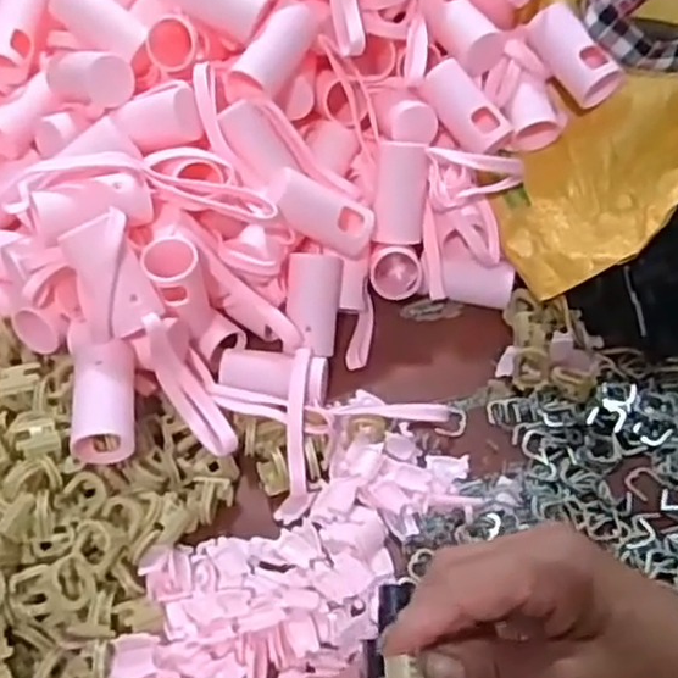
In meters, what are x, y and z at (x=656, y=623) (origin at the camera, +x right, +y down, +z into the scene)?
(0.106, 0.095, 0.278)

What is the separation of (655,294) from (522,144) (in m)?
0.128

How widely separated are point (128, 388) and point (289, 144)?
17.9 cm

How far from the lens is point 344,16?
1.616 feet

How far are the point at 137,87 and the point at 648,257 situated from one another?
1.114 ft

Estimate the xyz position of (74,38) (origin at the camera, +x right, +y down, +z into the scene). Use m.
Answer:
(-0.163, -0.186, 0.515)

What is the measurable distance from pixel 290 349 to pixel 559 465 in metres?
0.170

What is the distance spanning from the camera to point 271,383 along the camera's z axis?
1.610ft

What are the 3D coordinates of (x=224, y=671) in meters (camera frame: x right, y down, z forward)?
(-0.053, 0.156, 0.391)

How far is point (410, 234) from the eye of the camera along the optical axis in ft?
1.723

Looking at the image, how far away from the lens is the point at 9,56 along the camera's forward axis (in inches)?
20.17

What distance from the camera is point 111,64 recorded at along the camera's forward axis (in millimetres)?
492

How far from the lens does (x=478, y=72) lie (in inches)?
21.42

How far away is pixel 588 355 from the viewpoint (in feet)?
1.666

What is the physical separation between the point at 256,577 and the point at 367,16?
343 millimetres

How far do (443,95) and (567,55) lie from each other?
7.9 centimetres

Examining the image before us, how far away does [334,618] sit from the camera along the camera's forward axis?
0.415m

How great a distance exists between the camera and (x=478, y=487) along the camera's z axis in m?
0.463
